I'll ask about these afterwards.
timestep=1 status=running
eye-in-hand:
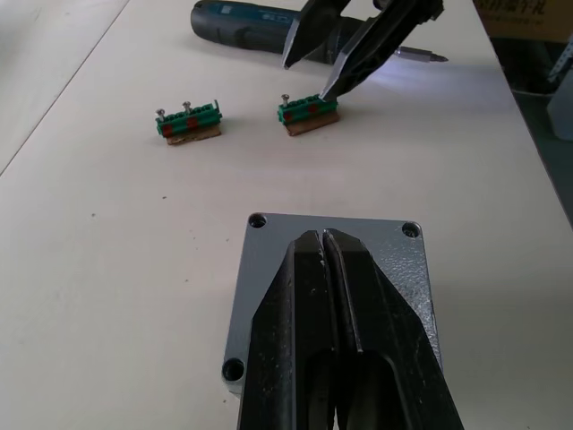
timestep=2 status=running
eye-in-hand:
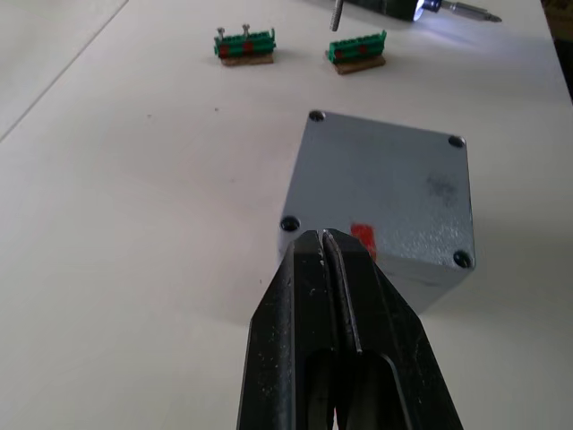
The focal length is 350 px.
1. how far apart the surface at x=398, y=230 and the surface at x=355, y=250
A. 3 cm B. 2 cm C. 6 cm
C
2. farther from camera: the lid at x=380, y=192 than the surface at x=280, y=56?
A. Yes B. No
B
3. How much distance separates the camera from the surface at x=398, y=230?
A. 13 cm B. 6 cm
A
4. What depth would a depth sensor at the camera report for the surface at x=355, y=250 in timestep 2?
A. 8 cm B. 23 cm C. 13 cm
A
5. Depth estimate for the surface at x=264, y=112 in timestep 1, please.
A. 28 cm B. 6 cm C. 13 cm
A
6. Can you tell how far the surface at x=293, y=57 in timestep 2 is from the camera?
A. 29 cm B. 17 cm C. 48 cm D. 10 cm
A
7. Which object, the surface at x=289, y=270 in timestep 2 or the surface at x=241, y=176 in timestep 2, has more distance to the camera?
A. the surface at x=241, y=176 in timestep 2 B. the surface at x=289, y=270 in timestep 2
A
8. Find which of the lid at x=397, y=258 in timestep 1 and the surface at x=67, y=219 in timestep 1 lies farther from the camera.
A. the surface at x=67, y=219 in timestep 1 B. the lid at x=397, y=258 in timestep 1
A
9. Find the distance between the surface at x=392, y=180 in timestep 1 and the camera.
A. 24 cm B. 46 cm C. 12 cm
A
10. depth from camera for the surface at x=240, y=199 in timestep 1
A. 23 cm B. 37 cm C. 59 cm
A
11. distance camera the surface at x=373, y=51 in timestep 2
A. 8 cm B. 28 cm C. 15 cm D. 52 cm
B
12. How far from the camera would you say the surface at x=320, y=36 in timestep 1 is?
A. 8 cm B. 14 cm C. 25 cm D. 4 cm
C
